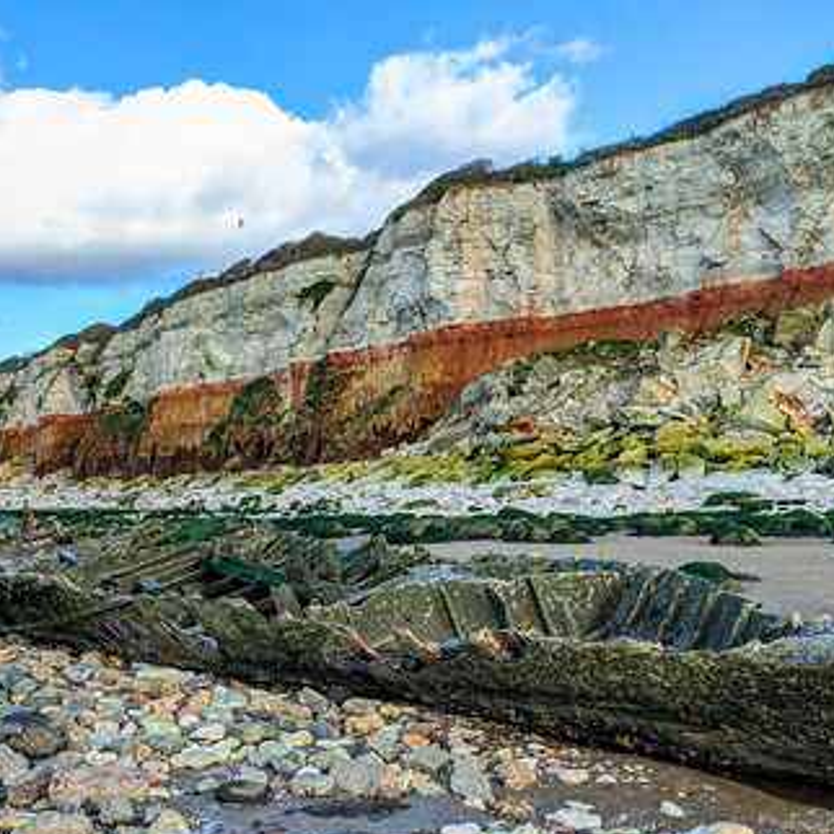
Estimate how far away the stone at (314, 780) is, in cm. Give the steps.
Opposite edges: (288, 782), (335, 782)
Physical size: about 22.7 cm
Size in the image = 335 - 288 = 47 px
Focal length: about 880 px
Distance from the camera = focal length * physical size / size in the image = 880 * 22.7 / 47 = 425.0 cm
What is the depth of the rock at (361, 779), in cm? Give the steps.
Opposite edges: (329, 776), (398, 777)
Physical size: about 33.7 cm
Size in the image = sqrt((398 - 329)^2 + (777 - 776)^2) = 69 px
Distance from the camera = focal length * physical size / size in the image = 880 * 33.7 / 69 = 429.8 cm
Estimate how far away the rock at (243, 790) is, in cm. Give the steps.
Opposite edges: (214, 791), (272, 791)
Physical size: about 27.6 cm
Size in the image = 272 - 214 = 58 px
Distance from the camera = focal length * physical size / size in the image = 880 * 27.6 / 58 = 418.8 cm
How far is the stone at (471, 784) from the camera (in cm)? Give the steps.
Opposite edges: (447, 782), (491, 782)
Physical size: about 20.9 cm
Size in the image = 491 - 447 = 44 px
Distance from the camera = focal length * physical size / size in the image = 880 * 20.9 / 44 = 418.0 cm
